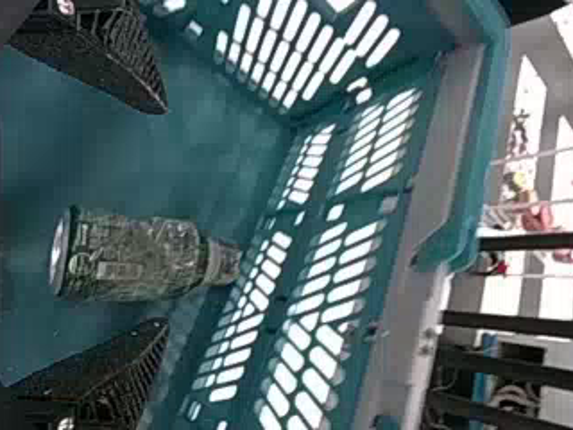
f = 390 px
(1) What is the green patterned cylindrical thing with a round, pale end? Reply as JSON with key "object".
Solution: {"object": "flashlight"}
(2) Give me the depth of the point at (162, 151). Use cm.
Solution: approx. 36.1 centimeters
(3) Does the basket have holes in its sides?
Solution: Yes, many slotted holes.
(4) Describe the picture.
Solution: A camouflage-patterned, flashlight-like object lies in a teal plastic basket between two black gripper fingers.
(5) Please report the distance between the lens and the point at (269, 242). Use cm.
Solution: approx. 35.7 centimeters
